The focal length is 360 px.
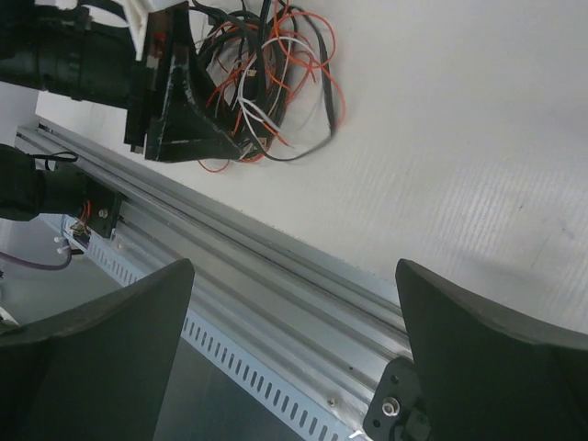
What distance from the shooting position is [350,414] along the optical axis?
0.303 meters

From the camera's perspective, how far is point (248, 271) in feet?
1.220

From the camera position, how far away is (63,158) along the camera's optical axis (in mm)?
566

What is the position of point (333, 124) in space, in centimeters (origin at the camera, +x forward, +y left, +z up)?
(31.8, -3.0, 8.5)

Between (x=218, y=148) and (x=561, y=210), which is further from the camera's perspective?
(x=218, y=148)

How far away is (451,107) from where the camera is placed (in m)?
0.266

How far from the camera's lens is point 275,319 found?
35.1cm

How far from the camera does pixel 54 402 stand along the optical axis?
63mm

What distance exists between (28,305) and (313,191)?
66.5 cm

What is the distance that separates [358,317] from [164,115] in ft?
0.732

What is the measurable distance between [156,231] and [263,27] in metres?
0.274

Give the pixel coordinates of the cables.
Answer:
(267, 64)

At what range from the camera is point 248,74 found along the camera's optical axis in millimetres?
324

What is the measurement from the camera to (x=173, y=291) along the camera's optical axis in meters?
0.122

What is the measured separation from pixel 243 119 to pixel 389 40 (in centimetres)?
14.2

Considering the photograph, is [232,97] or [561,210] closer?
[561,210]

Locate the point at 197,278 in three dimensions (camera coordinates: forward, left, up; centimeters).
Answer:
(41.1, 11.9, -6.8)

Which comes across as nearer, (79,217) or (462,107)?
(462,107)
